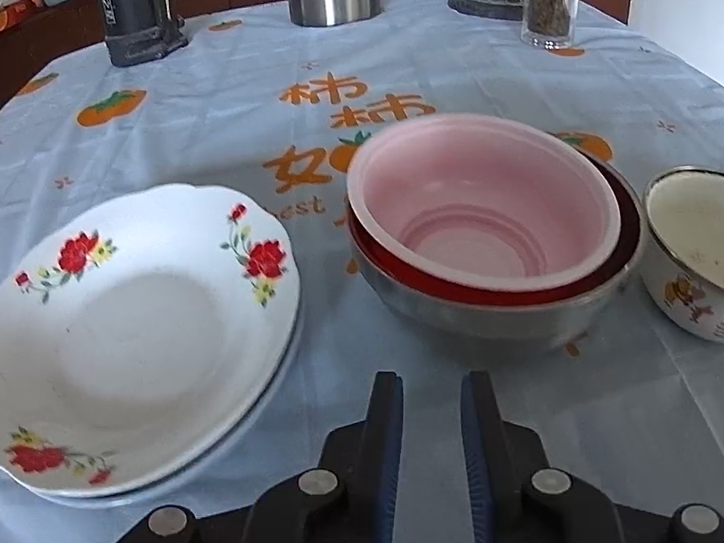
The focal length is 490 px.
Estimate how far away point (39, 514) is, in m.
0.147
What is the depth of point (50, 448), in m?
0.141
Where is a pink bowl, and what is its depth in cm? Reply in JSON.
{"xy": [481, 201], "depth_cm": 25.3}
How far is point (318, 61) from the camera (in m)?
0.494
